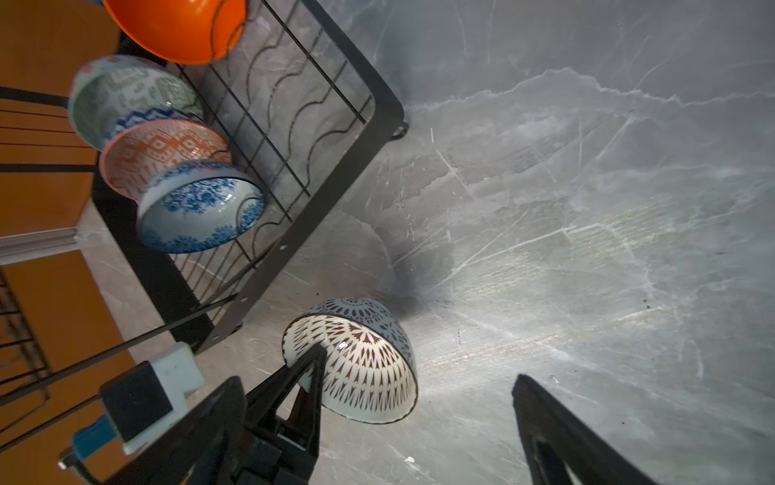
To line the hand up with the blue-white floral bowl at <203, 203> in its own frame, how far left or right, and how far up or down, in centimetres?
left by 20.4, then down by 2.6
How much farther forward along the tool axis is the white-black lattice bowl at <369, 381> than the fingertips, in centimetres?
10.9
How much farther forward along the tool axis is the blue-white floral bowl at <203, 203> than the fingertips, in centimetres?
24.4
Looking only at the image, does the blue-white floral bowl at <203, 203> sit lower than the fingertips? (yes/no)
no
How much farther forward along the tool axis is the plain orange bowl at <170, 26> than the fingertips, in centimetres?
26.4
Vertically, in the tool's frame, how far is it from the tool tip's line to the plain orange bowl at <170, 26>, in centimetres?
up by 13.9
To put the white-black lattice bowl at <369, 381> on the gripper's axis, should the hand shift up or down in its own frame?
down
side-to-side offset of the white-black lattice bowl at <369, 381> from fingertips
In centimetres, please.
left by 0.6
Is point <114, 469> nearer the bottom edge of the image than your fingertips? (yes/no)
yes
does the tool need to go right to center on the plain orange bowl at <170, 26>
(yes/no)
no
